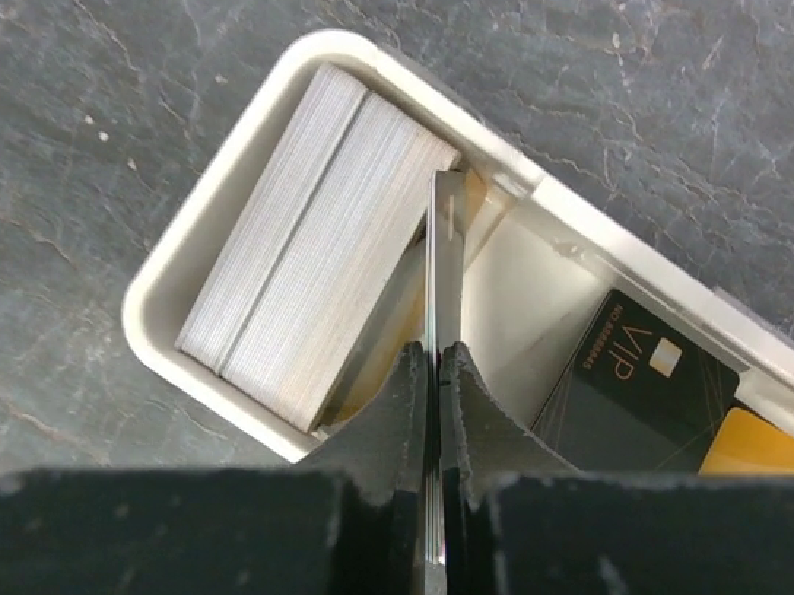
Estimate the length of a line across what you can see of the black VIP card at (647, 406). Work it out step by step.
Physical span ≈ 5.3 cm
Edge pixels: (570, 363), (710, 442)
Span in pixels = sqrt((710 - 570)^2 + (442 - 363)^2) = 161 px
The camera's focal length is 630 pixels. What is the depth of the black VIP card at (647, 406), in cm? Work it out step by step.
Depth = focal length * physical span / span in pixels = 630 * 5.3 / 161 = 20.7 cm
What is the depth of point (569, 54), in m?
0.215
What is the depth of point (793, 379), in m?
0.152
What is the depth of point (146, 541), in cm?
3.2
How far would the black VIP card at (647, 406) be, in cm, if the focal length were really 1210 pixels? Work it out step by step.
Depth = focal length * physical span / span in pixels = 1210 * 5.3 / 161 = 39.8 cm
